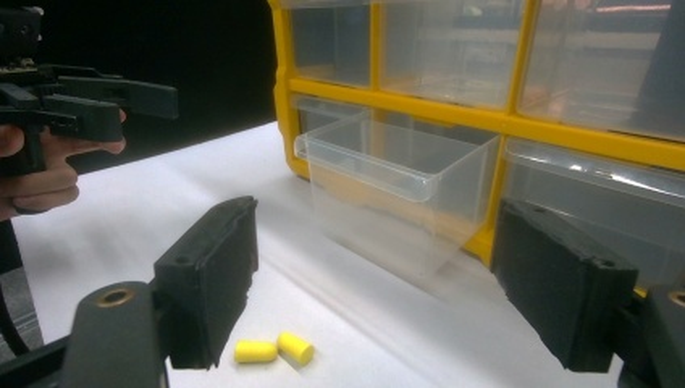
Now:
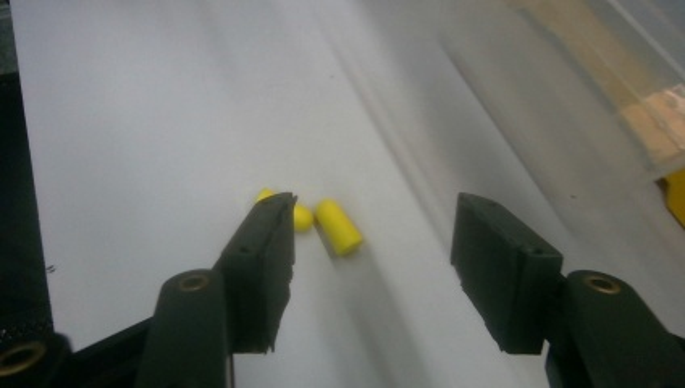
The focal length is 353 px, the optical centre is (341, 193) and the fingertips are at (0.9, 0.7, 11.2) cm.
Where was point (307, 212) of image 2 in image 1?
[272, 346]
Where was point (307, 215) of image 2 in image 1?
[273, 348]
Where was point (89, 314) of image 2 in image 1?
out of view
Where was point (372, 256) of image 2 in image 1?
[324, 356]
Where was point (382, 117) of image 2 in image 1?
[303, 281]
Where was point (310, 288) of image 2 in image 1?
out of view
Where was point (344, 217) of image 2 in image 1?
[296, 336]
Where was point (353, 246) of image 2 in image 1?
[306, 352]
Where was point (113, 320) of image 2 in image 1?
out of view
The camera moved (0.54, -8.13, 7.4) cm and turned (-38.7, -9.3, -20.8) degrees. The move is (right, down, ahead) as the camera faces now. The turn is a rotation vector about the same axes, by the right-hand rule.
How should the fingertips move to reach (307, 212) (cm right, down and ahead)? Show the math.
In image 1: (272, 346)
Lens distortion: small
With the camera's turn undone = (272, 346) rotated by (38.7, 9.3, 20.8) degrees = (328, 78)
Disparity in y = 78 - 212 = -134 px
Pixels from centre = 78 - 193 = -115 px
Depth = (focal length · move down - pixels from centre · move ahead) / disparity = (353 · (-8.13) - (-115) · 7.4) / (-134) = (-2869.89 - (-851)) / (-134) = -2018.89 / (-134) = 15.1 cm
Right of the camera = (x - centre x) · depth / focal length = (307 - 341) · 15.1 / 353 = -1.5 cm
Down from the camera = (y - centre y) · depth / focal length = (212 - 193) · 15.1 / 353 = 0.8 cm
From the fingertips = (right, down, depth) - fingertips = (-1.5, 0.8, 15.1) - (0.9, 0.7, 11.2) = (-2.4, 0.1, 3.9) cm
Between the fingers? no
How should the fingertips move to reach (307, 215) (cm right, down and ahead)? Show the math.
In image 1: (273, 348)
Lens distortion: small
With the camera's turn undone = (273, 348) rotated by (38.7, 9.3, 20.8) degrees = (329, 80)
Disparity in y = 80 - 215 = -135 px
Pixels from centre = 80 - 193 = -113 px
Depth = (focal length · move down - pixels from centre · move ahead) / disparity = (353 · (-8.13) - (-113) · 7.4) / (-135) = (-2869.89 - (-836.2)) / (-135) = -2033.69 / (-135) = 15.1 cm
Right of the camera = (x - centre x) · depth / focal length = (307 - 341) · 15.1 / 353 = -1.5 cm
Down from the camera = (y - centre y) · depth / focal length = (215 - 193) · 15.1 / 353 = 0.9 cm
From the fingertips = (right, down, depth) - fingertips = (-1.5, 0.9, 15.1) - (0.9, 0.7, 11.2) = (-2.4, 0.2, 3.9) cm
Between the fingers? no
